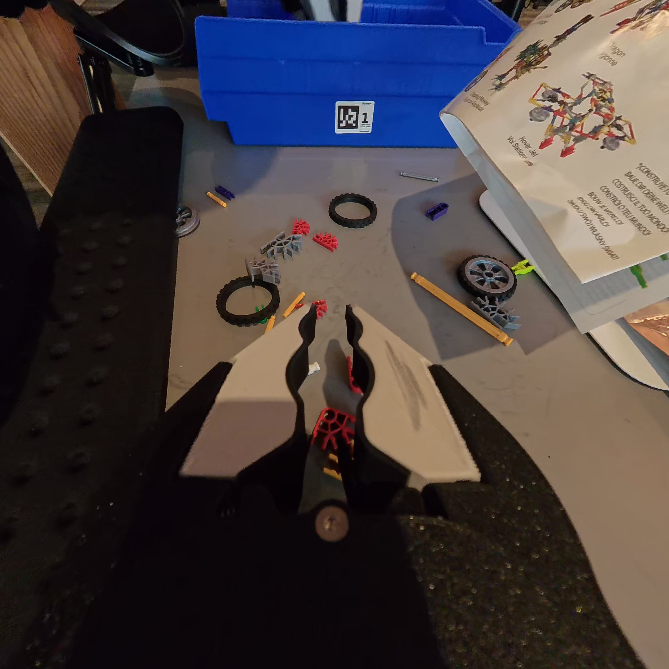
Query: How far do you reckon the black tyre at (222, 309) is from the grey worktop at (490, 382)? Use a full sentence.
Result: The segment joining the black tyre at (222, 309) and the grey worktop at (490, 382) has a length of 187mm.
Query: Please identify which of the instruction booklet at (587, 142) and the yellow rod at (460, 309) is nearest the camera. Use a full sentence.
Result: Of the two, the instruction booklet at (587, 142) and the yellow rod at (460, 309), the one nearest the camera is the instruction booklet.
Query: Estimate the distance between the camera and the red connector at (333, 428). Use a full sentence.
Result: The red connector at (333, 428) has a depth from the camera of 169mm.
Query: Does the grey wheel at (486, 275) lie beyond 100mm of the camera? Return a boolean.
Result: true
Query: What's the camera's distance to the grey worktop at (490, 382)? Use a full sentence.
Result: The grey worktop at (490, 382) sits 189mm from the camera.
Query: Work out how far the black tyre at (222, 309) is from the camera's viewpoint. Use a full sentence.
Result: By my estimate, the black tyre at (222, 309) is 203mm from the camera.
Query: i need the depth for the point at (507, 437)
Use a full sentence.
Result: Relative to the camera, the point at (507, 437) sits at a depth of 72mm.
